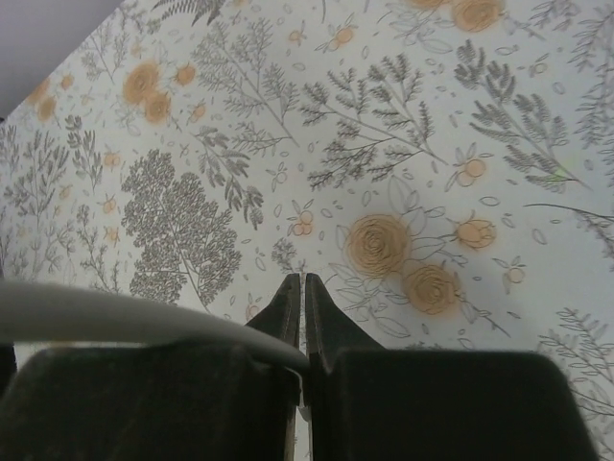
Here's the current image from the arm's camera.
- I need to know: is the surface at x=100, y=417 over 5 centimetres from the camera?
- no
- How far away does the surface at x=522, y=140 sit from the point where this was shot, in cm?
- Looks like 20.9 centimetres.
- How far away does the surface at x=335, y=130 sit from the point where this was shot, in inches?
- Maybe 10.2 inches.
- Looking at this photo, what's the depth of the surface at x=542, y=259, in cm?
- Around 19.3 centimetres.
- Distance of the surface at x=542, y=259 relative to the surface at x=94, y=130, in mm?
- My estimate is 393 millimetres.
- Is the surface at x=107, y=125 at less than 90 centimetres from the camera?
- yes
